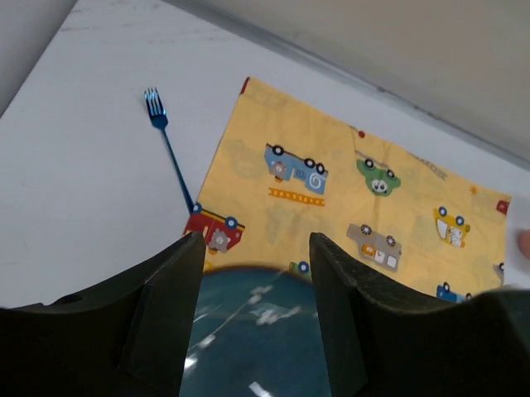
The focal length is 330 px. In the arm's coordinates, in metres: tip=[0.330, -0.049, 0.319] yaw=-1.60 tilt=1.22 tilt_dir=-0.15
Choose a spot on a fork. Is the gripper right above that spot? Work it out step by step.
Fork: at (155, 107)
Where the gripper would land: (195, 283)
Error right in the picture: about -0.073 m
Error up in the picture: about 0.250 m
Picture right, in the arm's axes = (cos(yaw), sin(yaw)) = (cos(-1.60), sin(-1.60)) = (-0.029, -1.000)
Picture up, in the arm's axes = (-sin(yaw), cos(yaw)) = (1.000, -0.029)
Move = error right * picture right + error up * picture up = -0.073 * (-0.029, -1.000) + 0.250 * (1.000, -0.029) = (0.252, 0.066) m
Goal = tip + move = (0.330, -0.049) + (0.252, 0.066) = (0.582, 0.017) m
Length of the move = sqrt(0.252^2 + 0.066^2) = 0.260 m
Lined up (within 0.02 m)? 0.260 >= 0.02, so no
